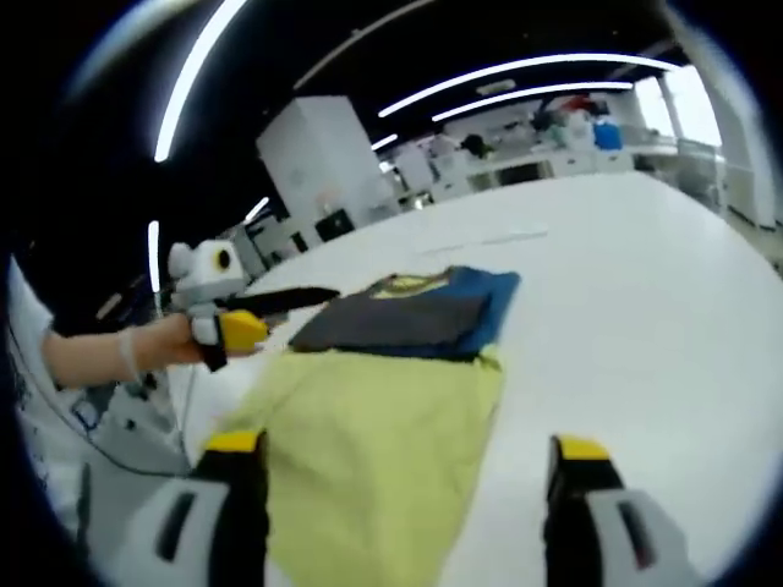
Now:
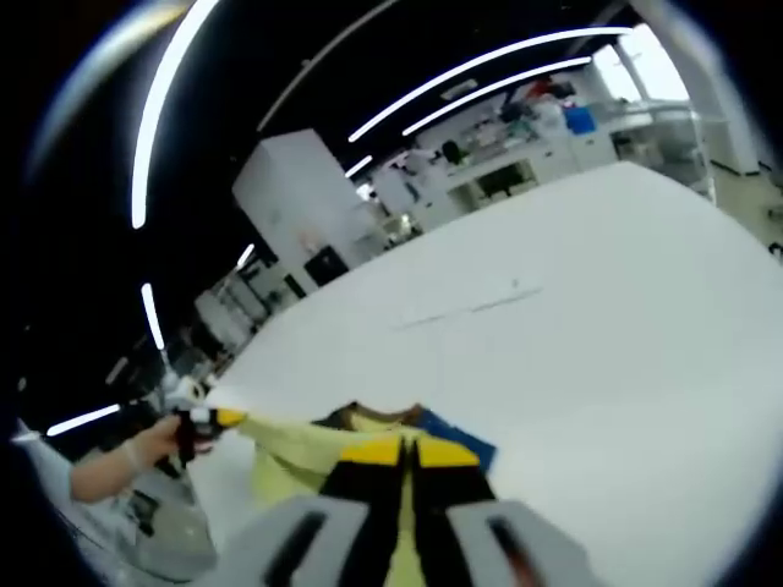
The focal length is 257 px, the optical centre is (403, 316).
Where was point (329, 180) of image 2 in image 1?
[355, 147]
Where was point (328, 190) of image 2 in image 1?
[353, 156]
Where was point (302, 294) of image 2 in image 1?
[306, 248]
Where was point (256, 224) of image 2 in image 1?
[274, 178]
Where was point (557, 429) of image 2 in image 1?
[561, 304]
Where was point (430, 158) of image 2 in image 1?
[455, 146]
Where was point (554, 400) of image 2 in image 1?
[557, 288]
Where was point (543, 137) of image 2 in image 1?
[570, 147]
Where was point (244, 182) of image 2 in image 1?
[270, 137]
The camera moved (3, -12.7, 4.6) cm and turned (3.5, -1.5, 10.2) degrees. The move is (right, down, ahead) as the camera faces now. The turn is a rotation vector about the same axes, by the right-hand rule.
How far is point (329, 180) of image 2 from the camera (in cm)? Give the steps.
Same point in image 1: (355, 147)
Lens distortion: too large to triangulate
Estimated depth: about 283.6 cm
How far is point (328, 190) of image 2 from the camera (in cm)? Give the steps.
Same point in image 1: (353, 156)
Lens distortion: too large to triangulate
Estimated depth: about 277.8 cm
